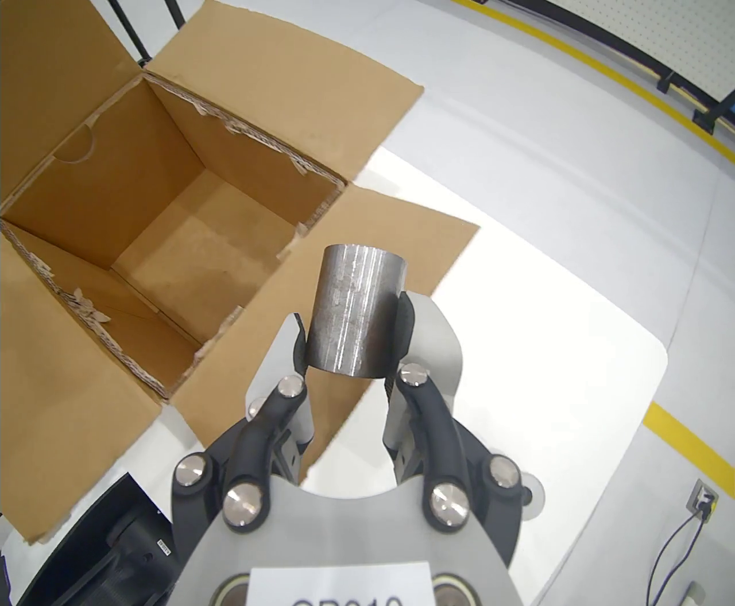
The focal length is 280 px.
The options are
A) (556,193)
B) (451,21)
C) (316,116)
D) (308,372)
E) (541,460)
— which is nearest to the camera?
(308,372)

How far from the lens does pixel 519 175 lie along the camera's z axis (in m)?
1.151

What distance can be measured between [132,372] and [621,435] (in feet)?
1.755

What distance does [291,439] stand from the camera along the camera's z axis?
8.3 cm

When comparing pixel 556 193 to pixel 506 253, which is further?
pixel 556 193

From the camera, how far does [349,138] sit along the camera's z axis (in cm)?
25.3

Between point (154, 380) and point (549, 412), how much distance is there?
1.400ft

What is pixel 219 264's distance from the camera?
0.391m

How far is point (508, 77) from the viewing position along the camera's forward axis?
1.308m

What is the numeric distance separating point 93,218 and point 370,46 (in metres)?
1.713

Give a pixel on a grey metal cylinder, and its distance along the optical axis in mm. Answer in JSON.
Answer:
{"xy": [355, 310], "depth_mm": 105}

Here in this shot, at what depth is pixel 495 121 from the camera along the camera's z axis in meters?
1.234

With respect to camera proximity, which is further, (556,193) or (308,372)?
(556,193)

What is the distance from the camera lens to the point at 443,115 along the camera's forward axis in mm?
1251

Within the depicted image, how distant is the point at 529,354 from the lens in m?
0.357

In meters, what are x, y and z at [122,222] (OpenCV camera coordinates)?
(-0.324, -0.116, 0.376)

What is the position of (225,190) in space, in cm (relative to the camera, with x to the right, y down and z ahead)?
(-20.0, -17.6, 42.3)

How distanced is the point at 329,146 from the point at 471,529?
0.281 meters
